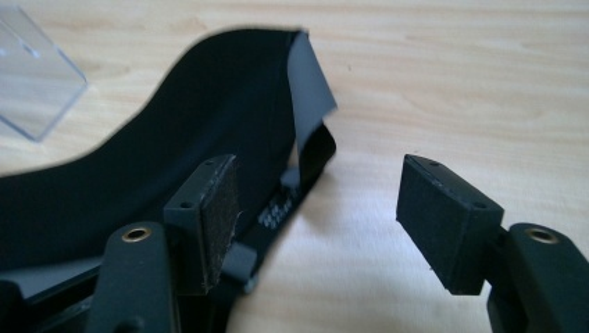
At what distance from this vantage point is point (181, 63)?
9.22 inches

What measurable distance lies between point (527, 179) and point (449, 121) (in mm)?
51

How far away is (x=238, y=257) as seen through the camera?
146mm

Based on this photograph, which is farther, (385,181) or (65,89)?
(65,89)

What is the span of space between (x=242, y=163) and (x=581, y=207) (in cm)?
17.5

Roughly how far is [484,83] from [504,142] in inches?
1.82

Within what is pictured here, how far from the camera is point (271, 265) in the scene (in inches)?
6.00

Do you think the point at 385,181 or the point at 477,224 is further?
the point at 385,181

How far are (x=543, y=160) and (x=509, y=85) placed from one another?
0.185 ft

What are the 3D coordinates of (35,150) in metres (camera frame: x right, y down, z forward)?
(-0.190, -0.012, 0.220)

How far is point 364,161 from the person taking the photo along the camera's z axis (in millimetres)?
175

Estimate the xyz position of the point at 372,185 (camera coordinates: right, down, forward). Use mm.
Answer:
(44, 11, 167)

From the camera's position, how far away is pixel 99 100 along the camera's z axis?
240 millimetres

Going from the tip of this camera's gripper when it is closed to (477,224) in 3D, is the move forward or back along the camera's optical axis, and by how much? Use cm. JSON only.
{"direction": "back", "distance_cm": 4.4}

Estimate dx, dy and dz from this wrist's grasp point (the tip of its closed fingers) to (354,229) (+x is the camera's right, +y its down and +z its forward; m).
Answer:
(0.023, 0.026, 0.043)

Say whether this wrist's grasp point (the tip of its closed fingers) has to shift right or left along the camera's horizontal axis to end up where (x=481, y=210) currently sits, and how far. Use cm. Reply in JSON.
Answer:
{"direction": "right", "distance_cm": 3.4}

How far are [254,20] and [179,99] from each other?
10.9 centimetres

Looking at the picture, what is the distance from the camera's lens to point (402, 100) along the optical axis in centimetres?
19.5

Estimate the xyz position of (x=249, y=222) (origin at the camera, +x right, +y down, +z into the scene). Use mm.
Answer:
(-24, 30, 161)

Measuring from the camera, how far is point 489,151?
0.17m

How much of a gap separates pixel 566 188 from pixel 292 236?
0.459ft

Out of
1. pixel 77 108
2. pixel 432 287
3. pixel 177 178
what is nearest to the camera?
pixel 432 287

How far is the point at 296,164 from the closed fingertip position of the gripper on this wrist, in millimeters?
65

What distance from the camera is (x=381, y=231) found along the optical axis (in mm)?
153

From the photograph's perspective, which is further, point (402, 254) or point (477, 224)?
point (402, 254)

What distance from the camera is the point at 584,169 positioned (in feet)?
0.50

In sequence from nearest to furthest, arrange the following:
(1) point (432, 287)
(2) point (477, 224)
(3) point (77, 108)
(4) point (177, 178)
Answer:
(2) point (477, 224), (1) point (432, 287), (4) point (177, 178), (3) point (77, 108)
